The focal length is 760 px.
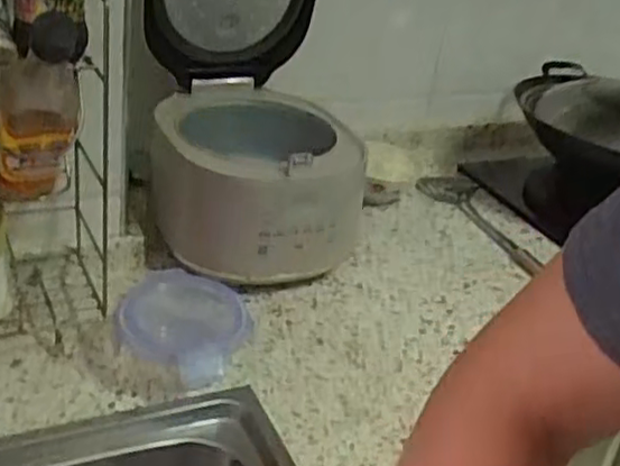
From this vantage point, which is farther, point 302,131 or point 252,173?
point 302,131

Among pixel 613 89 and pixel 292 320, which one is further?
pixel 613 89

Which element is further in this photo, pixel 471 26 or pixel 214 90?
pixel 471 26

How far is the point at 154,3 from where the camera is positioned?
878 millimetres

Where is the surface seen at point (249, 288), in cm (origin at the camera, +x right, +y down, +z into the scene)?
(-7.1, 6.3, 87.8)

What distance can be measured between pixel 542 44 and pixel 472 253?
1.647 feet

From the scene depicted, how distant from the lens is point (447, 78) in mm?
1278

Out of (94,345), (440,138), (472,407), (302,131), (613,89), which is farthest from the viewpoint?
(440,138)

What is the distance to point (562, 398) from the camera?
1.105 ft

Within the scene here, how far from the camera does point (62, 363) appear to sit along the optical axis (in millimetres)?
751

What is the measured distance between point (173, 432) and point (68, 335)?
0.168 meters

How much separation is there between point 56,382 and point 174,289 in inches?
5.84

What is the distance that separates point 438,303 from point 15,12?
578mm

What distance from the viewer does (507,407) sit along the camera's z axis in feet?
1.132

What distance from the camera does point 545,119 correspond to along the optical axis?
118.7 cm

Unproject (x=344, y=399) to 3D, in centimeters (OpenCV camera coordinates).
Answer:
(3.3, 16.4, 76.1)

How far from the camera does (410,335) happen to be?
2.844 feet

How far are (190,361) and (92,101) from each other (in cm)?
25.7

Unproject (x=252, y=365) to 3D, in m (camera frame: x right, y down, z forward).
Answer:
(-0.060, 0.136, 0.782)

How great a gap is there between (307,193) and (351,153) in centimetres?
15.2

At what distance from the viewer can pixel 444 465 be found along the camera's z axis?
0.353 meters

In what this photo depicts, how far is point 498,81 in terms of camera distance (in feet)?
4.437

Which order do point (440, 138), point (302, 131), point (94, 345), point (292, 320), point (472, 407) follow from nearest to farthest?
point (472, 407) → point (94, 345) → point (292, 320) → point (302, 131) → point (440, 138)
